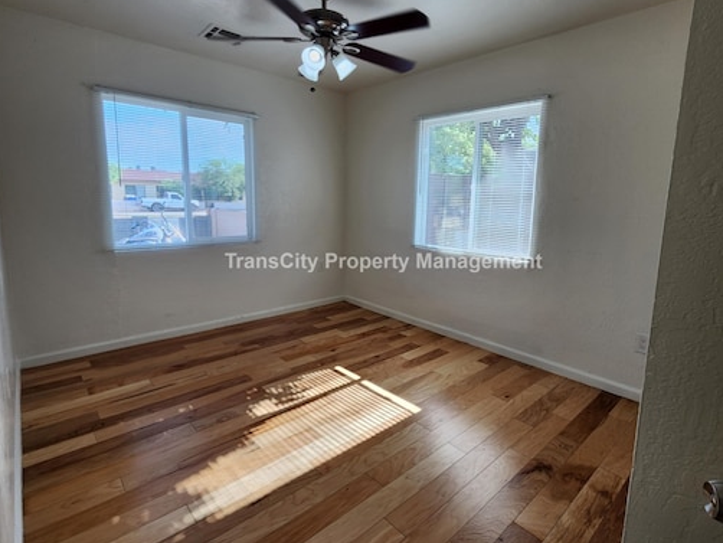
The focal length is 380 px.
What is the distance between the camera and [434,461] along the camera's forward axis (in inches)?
73.3

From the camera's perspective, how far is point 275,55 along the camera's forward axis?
3101 millimetres

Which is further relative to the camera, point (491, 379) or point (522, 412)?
point (491, 379)

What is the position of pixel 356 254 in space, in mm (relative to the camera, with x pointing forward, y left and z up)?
(4417, 41, 209)

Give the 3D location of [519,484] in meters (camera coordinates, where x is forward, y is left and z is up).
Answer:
(1.71, -0.72, -0.96)

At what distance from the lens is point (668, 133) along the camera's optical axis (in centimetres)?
208

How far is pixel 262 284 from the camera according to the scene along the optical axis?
3.96 meters

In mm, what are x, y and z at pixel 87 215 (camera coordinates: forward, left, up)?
(2935, 2025, 424)

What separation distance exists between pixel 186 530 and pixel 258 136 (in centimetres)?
314

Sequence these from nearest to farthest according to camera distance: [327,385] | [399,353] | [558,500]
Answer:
[558,500] → [327,385] → [399,353]

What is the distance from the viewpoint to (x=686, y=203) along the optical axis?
731mm

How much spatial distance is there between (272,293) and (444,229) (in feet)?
6.21

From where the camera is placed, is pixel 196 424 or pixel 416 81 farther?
pixel 416 81

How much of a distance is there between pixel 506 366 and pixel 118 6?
3.58 m

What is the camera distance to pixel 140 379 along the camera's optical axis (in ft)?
8.87

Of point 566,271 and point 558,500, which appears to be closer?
point 558,500

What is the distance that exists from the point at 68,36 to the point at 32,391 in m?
2.37

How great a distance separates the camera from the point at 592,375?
2596mm

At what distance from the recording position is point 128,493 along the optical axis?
5.57 feet

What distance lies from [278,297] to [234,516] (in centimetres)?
266

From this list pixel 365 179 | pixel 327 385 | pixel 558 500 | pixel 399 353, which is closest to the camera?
pixel 558 500

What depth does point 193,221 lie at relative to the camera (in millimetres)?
3427

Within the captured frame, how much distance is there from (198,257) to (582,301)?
3183 millimetres
